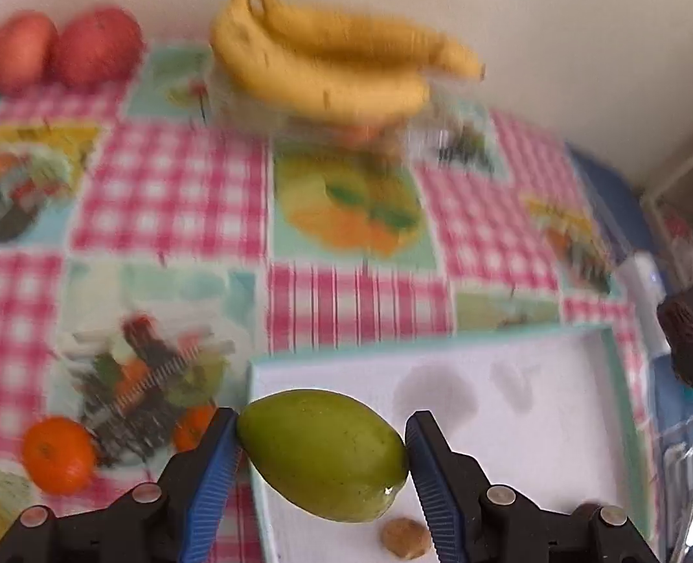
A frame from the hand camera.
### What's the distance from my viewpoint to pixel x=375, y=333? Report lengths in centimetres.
Roughly 23.5 centimetres.

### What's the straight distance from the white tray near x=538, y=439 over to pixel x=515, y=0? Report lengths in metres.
Roughly 0.402 metres.

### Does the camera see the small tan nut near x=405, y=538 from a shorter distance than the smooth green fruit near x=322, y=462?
No.

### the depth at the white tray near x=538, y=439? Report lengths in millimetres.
Roughly 240 millimetres.

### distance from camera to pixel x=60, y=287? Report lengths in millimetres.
Roughly 182 millimetres.

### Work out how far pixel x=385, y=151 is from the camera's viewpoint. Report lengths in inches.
Roughly 11.2 inches.

